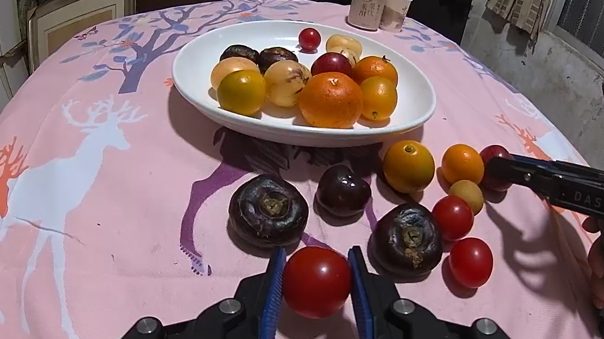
If a photographer sorted just the dark plum and the red tomato seen at (317, 281) into near and far layers, would the dark plum go in the foreground or the background?
The background.
Suppose a depth sensor's output is colored so far things are bright and near things are dark. Which of the dark plum or the red tomato seen at (317, 281) shows up brighter?
The dark plum.
